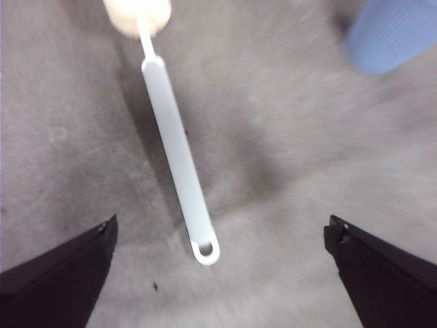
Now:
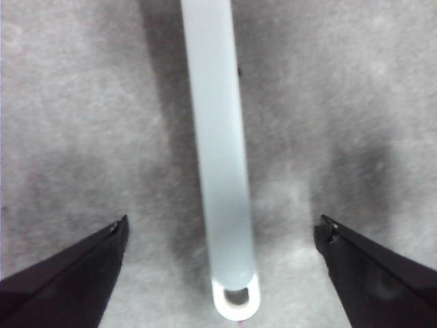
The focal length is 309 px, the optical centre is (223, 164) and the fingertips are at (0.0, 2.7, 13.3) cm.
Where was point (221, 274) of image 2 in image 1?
[195, 237]
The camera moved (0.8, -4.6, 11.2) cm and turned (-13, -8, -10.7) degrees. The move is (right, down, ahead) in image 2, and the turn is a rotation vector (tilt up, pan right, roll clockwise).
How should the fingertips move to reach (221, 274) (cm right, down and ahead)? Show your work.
Same point in image 1: (195, 237)
Lens distortion: small
Without the rotation = (195, 237) rotated by (13, 8, 10.7) degrees = (232, 163)
Disparity in y = 163 - 274 = -111 px
Pixels from centre = 163 - 164 = -1 px
Depth = (focal length × move down - pixels from centre × move ahead) / disparity = (309 × (-4.6) - (-1) × 11.2) / (-111) = (-1421.4 - (-11.2)) / (-111) = -1410.2 / (-111) = 12.7 cm
Right of the camera = (x - centre x) × depth / focal length = (221 - 223) × 12.7 / 309 = -0.1 cm
Down from the camera = (y - centre y) × depth / focal length = (274 - 164) × 12.7 / 309 = 4.5 cm
From the fingertips = (right, down, depth) - fingertips = (-0.1, 4.5, 12.7) - (0.0, 2.7, 13.3) = (-0.1, 1.8, -0.6) cm
Between the fingers? maybe
